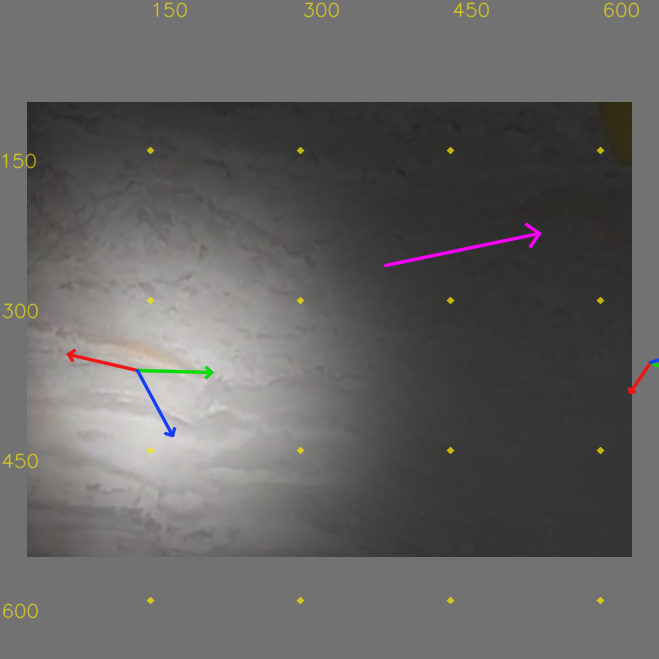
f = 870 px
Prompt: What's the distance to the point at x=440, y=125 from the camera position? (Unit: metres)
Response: 0.19 metres

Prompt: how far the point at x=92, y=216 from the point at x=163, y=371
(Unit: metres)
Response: 0.04 metres

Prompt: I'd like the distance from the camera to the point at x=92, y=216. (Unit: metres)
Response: 0.19 metres

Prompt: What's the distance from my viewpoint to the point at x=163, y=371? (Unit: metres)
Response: 0.19 metres

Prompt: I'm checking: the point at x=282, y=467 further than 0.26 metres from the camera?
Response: No

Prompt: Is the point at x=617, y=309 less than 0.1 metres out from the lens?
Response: No

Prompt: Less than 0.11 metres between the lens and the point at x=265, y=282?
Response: No

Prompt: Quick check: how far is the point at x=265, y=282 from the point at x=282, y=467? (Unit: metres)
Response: 0.04 metres

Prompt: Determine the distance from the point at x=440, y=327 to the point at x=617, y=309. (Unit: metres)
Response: 0.03 metres

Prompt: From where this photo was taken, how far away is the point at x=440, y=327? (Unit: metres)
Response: 0.19 metres

